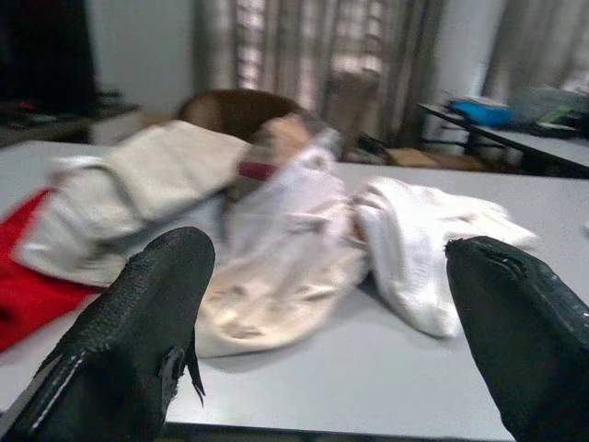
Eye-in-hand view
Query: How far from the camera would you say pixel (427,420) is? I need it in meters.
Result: 0.269 m
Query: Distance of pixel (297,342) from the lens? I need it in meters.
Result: 0.327 m
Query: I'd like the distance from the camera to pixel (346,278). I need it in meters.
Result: 0.376 m
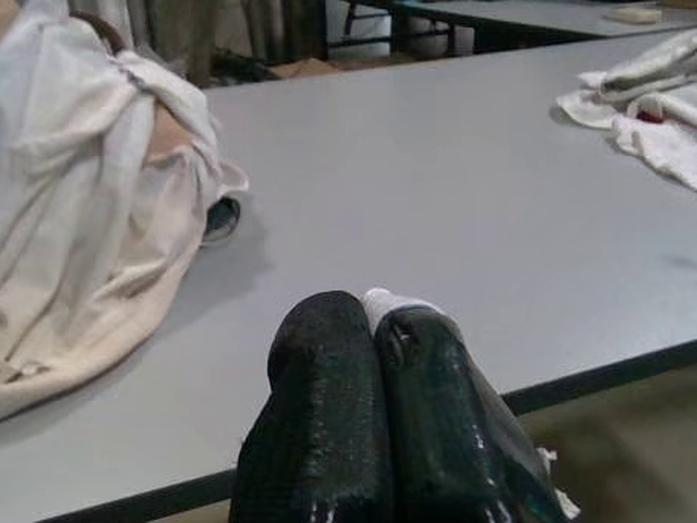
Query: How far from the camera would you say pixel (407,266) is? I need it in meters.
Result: 0.395 m
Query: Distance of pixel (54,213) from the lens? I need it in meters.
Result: 0.332 m
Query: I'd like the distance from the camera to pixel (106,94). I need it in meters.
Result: 0.368 m
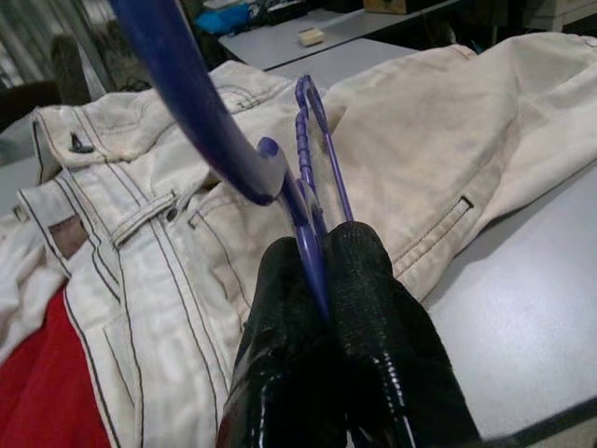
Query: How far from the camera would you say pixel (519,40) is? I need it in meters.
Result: 0.303 m
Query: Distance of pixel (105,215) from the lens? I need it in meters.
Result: 0.237 m
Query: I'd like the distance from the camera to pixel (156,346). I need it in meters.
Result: 0.153 m
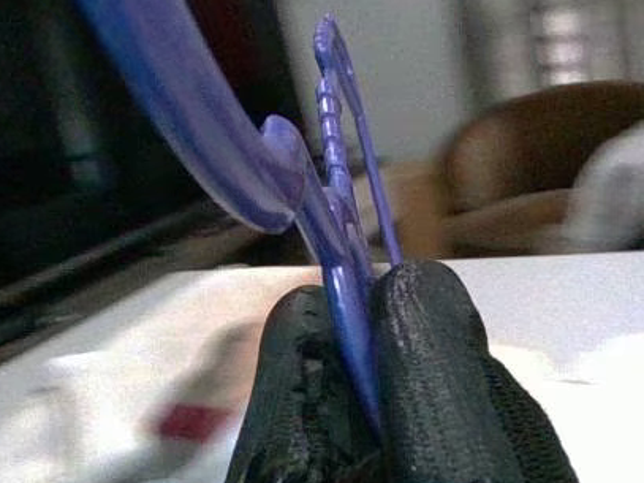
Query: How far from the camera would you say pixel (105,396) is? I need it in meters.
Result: 0.395 m
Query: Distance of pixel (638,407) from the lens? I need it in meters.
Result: 0.423 m
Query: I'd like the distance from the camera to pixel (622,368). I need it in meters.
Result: 0.472 m
